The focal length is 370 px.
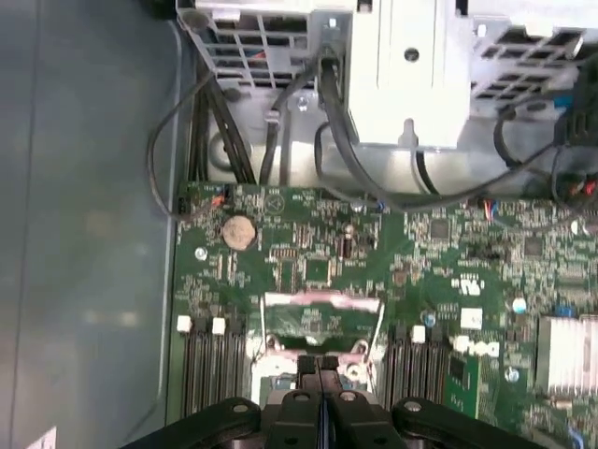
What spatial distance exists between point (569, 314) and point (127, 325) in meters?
0.249

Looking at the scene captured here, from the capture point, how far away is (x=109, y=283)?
0.159 meters

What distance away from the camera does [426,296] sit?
22.7 centimetres

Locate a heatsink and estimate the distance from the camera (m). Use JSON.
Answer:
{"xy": [569, 352], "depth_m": 0.215}

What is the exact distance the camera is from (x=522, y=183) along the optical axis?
23.7cm

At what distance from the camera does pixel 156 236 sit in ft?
0.679

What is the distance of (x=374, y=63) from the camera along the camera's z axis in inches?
5.78

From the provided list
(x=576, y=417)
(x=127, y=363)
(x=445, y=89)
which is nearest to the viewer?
(x=445, y=89)

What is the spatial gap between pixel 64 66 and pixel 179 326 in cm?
14.4

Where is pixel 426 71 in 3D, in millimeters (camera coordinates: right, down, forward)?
(52, -62, 146)

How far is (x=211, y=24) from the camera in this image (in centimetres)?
16.5

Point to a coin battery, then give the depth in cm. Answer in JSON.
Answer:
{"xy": [237, 232], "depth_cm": 22.3}

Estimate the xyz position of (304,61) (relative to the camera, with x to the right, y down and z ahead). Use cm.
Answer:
(0.4, -8.9, 19.6)

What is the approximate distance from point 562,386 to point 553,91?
0.173m

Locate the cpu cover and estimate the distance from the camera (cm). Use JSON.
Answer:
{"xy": [322, 300], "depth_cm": 22.8}

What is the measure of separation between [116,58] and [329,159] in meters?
0.134

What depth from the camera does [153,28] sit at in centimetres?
18.8

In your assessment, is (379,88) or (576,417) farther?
(576,417)

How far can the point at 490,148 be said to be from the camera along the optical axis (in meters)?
0.240
